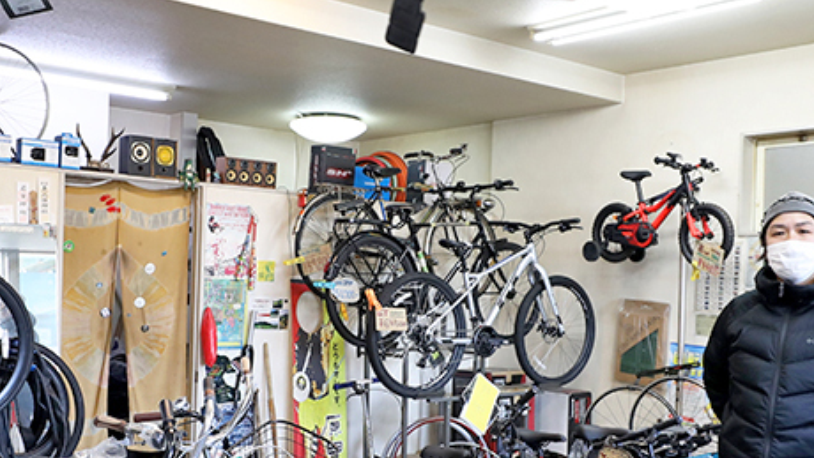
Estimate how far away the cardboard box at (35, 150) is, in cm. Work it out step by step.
Endpoints: (16, 151), (60, 154)
Real span ~ 22.4 cm
Apparent span = sqrt((60 - 16)**2 + (154 - 151)**2) = 44 px
Focal length ~ 900 px
Distance = focal length * real span / apparent span = 900 * 22.4 / 44 = 458.2 cm
